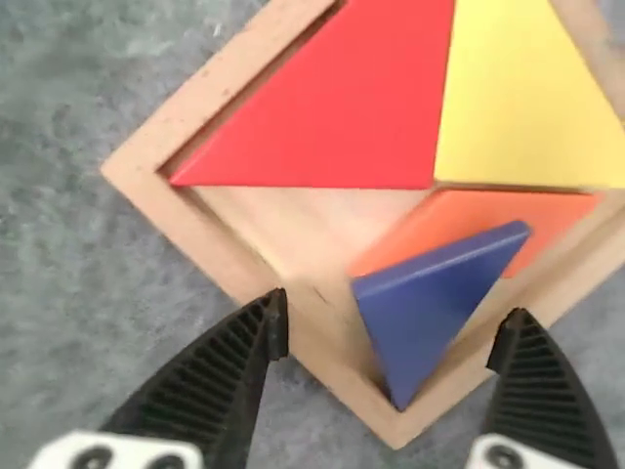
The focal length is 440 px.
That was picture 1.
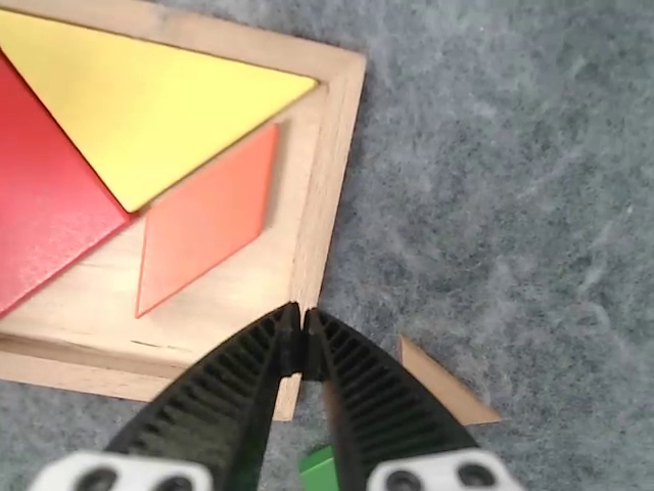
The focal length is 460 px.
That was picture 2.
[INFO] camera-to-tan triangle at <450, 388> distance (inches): 6.5
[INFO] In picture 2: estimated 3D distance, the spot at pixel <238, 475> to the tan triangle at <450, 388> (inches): 4.1
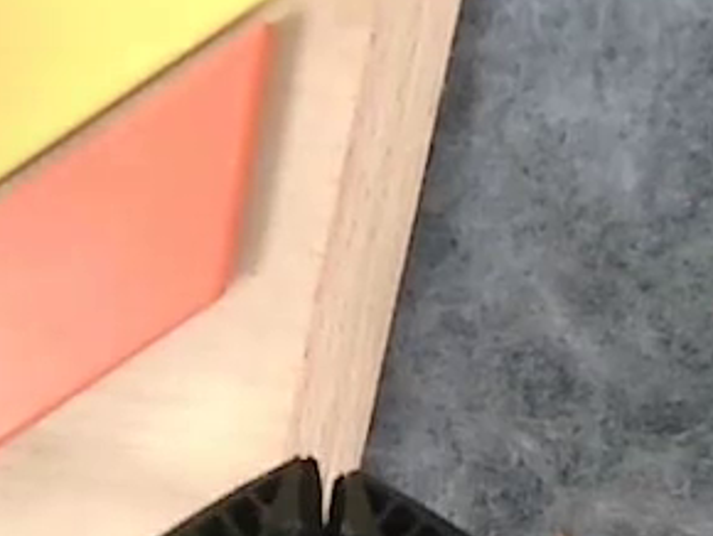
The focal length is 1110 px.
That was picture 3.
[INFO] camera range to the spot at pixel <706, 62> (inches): 6.0
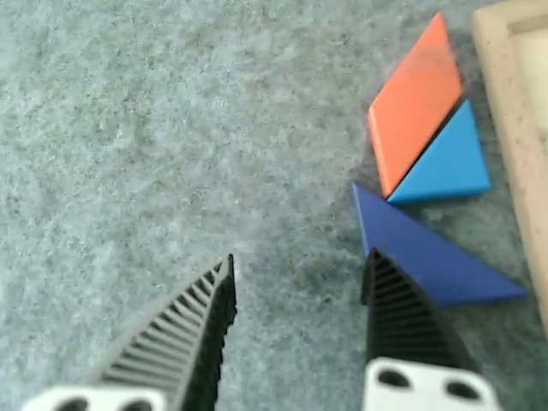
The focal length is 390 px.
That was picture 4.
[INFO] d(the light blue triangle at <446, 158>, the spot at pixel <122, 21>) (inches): 6.7
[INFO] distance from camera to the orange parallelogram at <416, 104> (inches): 5.7
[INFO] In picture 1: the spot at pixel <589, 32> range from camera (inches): 4.8
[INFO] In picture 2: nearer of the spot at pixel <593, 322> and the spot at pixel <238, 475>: spot at pixel <238, 475>
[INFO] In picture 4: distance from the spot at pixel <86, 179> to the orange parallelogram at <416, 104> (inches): 5.9
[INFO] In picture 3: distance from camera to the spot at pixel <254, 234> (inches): 6.1
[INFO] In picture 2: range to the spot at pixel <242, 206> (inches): 5.8
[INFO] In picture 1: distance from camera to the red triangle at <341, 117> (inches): 4.5
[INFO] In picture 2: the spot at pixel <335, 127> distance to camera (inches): 5.7
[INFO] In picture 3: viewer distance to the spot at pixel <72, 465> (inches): 6.2
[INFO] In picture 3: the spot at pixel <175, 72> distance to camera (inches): 5.8
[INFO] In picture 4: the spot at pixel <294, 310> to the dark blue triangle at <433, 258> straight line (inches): 2.1
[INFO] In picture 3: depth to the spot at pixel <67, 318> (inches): 5.9
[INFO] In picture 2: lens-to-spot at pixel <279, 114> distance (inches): 5.8
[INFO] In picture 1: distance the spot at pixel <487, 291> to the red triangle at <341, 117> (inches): 2.6
